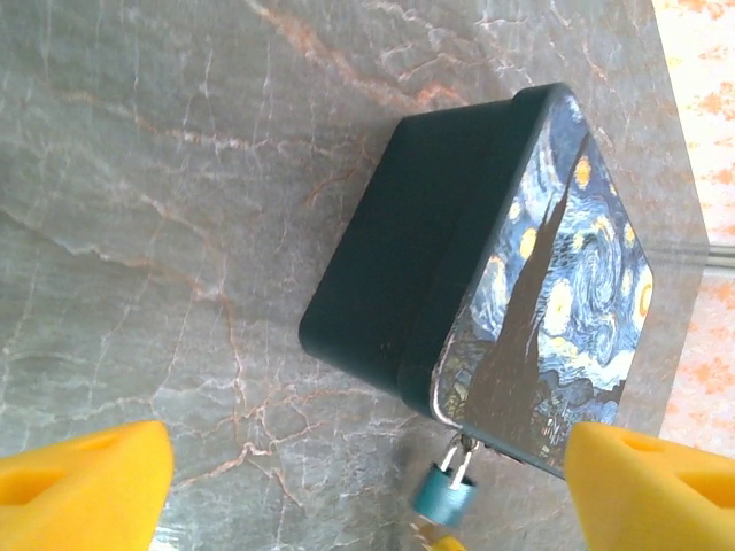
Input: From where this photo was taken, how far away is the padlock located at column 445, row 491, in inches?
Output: about 9.7 in
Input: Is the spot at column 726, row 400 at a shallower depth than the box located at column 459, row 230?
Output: no
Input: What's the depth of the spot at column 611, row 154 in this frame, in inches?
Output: about 15.2 in
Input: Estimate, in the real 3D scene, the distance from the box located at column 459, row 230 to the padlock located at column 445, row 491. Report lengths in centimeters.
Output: about 16.6 cm
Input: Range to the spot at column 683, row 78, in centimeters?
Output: about 49.0 cm
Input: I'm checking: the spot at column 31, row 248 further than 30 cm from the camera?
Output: no
